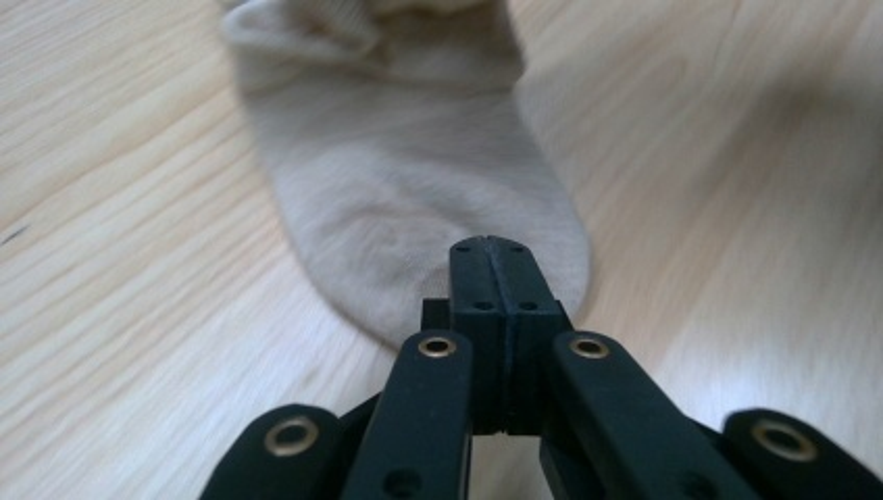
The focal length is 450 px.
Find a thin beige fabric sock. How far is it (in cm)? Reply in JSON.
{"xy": [409, 171], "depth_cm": 12.3}
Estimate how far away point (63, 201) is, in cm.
13.1
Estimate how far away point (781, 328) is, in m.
0.12
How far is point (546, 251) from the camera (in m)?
0.10
